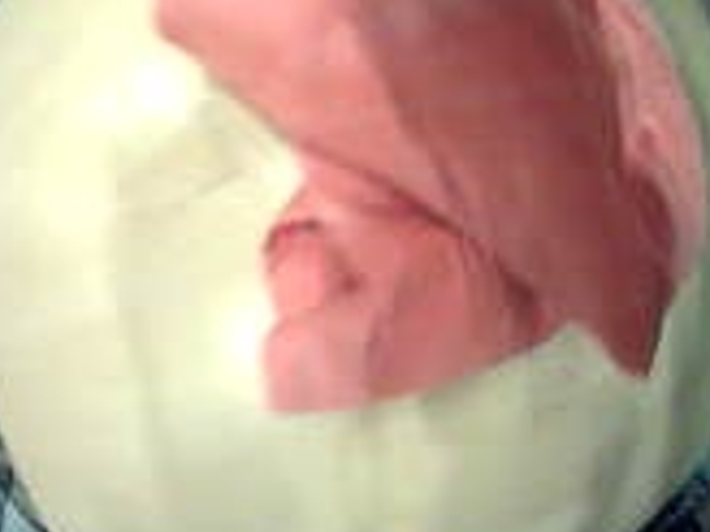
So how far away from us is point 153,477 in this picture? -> Roughly 183 mm.
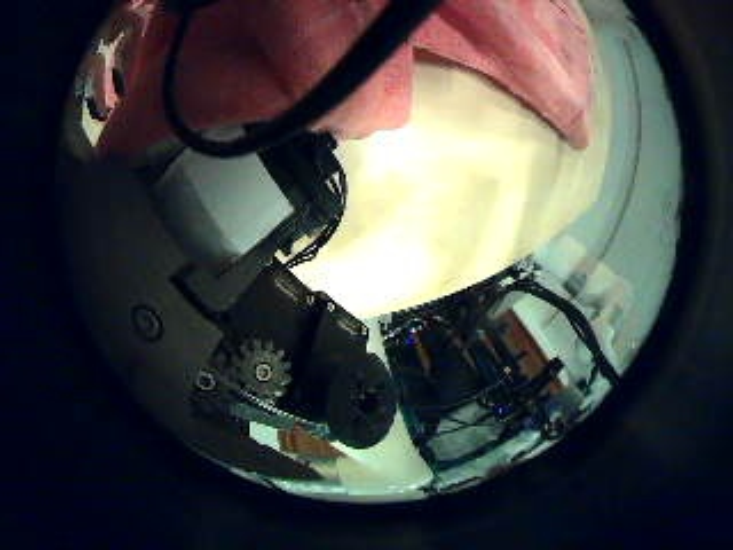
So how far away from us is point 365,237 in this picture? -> Roughly 125 mm.
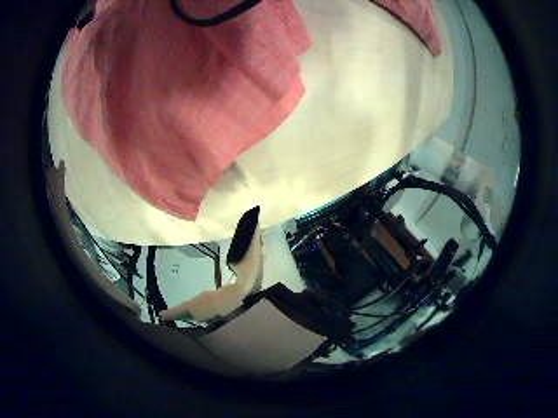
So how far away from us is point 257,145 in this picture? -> Roughly 83 mm.
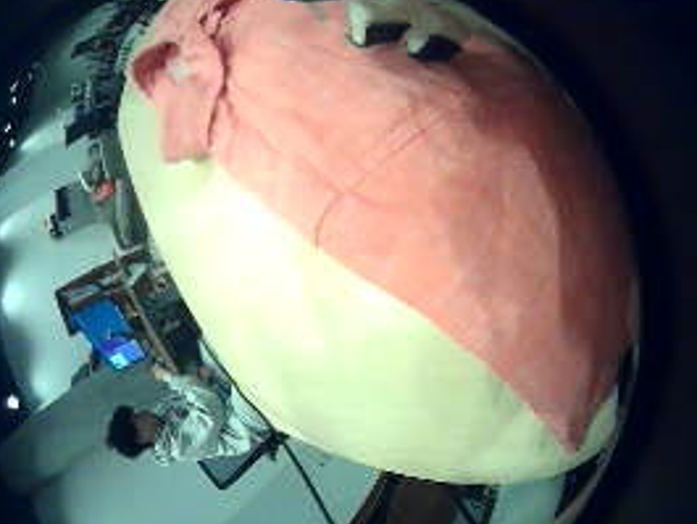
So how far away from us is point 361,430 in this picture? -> Roughly 129 mm.
